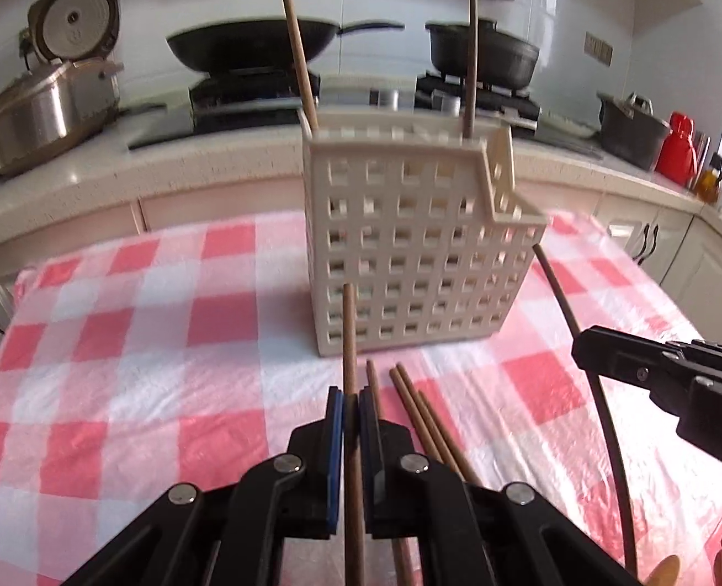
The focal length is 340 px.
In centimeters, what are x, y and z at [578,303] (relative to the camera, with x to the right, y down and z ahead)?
(22.3, 0.7, 30.0)

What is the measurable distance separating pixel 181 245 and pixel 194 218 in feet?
0.153

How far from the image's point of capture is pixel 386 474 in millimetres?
75

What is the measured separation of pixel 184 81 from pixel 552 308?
935mm

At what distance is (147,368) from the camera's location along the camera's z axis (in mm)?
205

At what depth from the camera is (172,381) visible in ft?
0.659

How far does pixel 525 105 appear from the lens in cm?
56.9

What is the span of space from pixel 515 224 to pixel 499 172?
6.6 centimetres

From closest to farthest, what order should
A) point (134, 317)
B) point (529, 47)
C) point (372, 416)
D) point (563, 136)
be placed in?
point (372, 416) < point (134, 317) < point (529, 47) < point (563, 136)

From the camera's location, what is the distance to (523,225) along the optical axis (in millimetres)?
184

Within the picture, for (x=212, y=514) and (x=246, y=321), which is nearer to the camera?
(x=212, y=514)

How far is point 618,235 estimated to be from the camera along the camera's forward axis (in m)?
0.600

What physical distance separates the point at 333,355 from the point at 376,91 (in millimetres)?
382

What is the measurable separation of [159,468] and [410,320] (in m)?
0.182

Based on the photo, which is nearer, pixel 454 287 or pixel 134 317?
pixel 454 287

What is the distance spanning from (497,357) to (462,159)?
15.2 cm

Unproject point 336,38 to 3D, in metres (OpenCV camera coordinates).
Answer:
(-0.058, -0.670, 0.712)

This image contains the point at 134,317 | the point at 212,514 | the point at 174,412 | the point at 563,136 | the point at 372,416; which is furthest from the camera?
the point at 563,136

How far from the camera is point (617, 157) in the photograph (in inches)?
25.14

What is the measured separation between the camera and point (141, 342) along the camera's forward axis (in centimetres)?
22.3

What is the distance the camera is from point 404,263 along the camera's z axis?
18.7 cm

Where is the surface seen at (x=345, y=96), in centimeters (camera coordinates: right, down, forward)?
(-2.8, -39.4, 60.0)

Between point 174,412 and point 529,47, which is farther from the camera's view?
point 529,47
